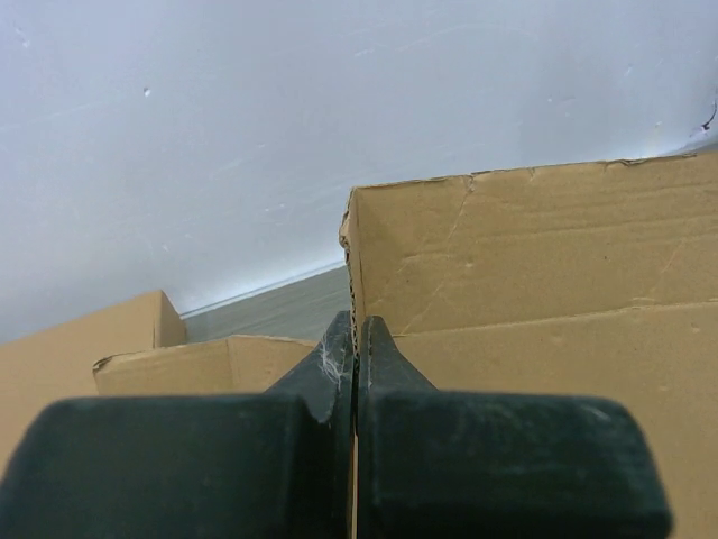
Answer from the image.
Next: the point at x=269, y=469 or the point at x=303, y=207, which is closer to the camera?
the point at x=269, y=469
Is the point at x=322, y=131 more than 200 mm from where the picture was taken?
yes
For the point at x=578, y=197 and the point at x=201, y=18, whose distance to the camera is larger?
the point at x=201, y=18
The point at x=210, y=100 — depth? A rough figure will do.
about 403 mm
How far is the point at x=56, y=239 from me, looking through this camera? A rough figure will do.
about 438 mm
